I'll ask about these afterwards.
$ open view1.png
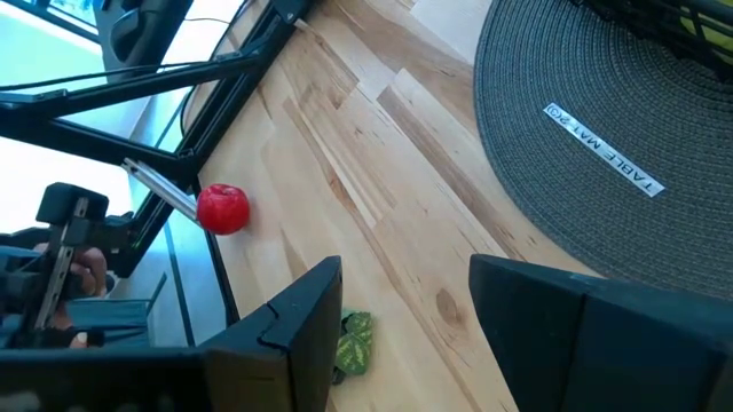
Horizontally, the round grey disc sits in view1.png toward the right.
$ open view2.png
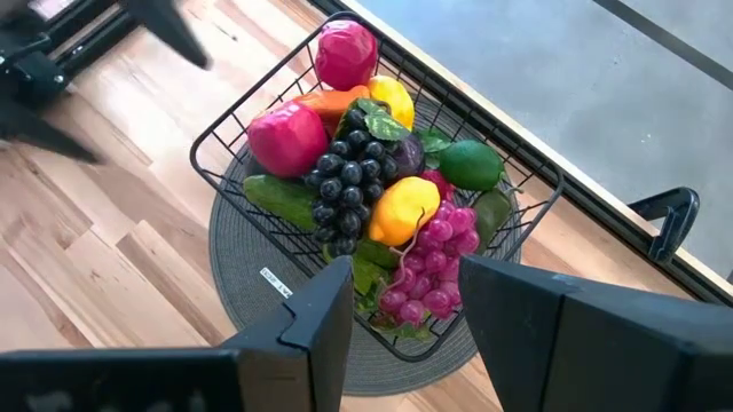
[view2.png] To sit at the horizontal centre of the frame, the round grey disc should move right.
